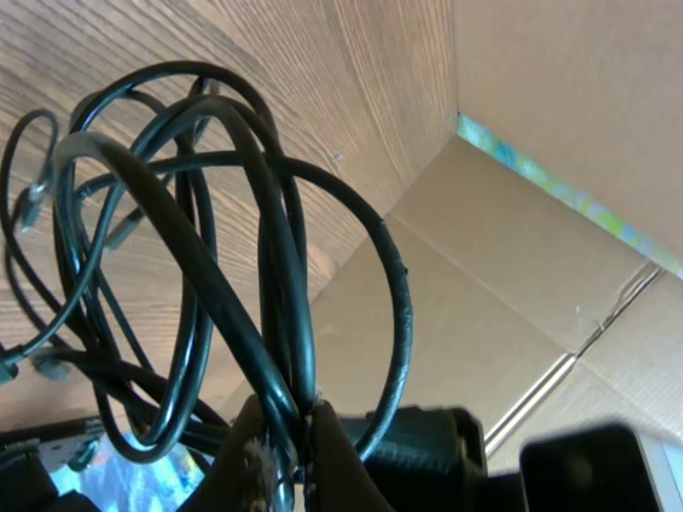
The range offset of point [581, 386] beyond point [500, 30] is 24cm.
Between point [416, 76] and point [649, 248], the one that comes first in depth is point [416, 76].
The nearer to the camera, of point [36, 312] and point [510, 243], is point [36, 312].
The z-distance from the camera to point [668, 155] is 62cm.
